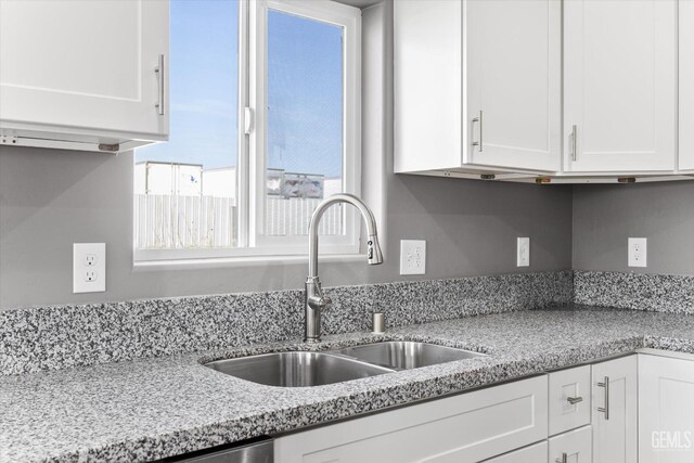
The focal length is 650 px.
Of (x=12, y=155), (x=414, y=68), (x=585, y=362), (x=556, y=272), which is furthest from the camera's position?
(x=556, y=272)

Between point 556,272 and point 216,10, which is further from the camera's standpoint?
point 556,272

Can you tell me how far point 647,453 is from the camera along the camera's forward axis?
1973mm

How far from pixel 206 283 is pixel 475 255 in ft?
3.65

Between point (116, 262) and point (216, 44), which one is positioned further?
point (216, 44)

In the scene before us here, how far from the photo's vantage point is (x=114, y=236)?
5.16 ft

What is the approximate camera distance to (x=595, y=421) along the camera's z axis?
6.01 feet

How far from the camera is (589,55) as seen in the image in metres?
2.30

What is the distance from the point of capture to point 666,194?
2.57m

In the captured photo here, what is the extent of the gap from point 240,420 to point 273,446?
94 mm

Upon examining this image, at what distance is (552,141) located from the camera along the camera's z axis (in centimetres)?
226

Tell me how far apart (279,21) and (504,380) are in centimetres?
127

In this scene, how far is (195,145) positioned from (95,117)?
0.61 metres

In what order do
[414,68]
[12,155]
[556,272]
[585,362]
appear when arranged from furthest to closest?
[556,272] → [414,68] → [585,362] → [12,155]

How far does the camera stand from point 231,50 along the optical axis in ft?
6.35

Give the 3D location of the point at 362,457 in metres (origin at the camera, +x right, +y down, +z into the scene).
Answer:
(0.03, 0.45, 1.29)

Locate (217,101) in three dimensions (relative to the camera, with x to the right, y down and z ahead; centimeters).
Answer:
(-38, -38, 190)

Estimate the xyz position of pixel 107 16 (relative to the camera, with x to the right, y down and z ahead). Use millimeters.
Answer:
(-468, -420, 1275)

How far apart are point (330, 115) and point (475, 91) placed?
0.49 m

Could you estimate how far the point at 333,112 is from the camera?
86.4 inches

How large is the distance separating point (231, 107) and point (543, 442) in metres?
1.27

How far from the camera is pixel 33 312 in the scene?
143 cm
